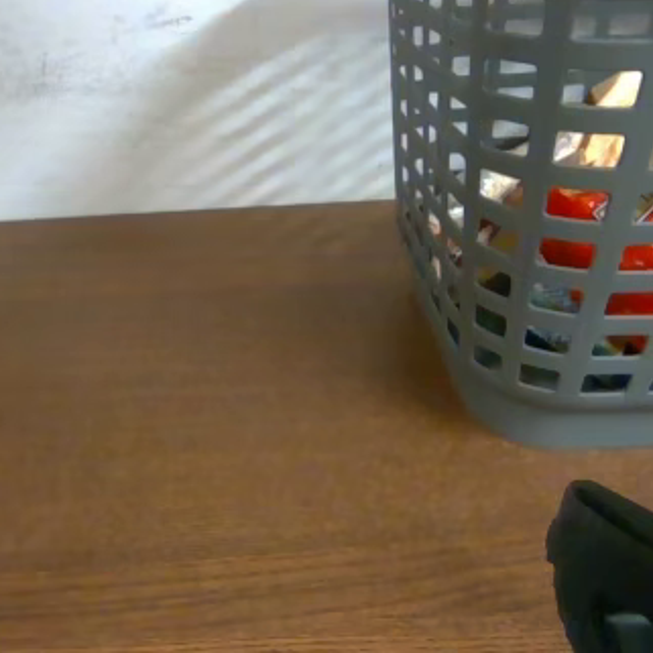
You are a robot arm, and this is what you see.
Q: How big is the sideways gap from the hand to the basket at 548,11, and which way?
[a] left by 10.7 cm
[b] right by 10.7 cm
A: b
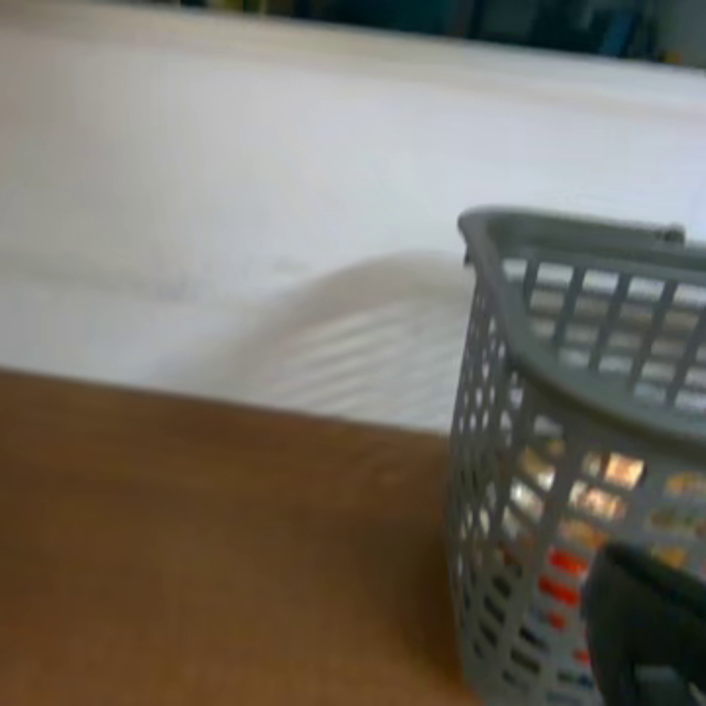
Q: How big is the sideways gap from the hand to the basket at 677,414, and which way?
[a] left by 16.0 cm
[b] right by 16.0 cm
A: b
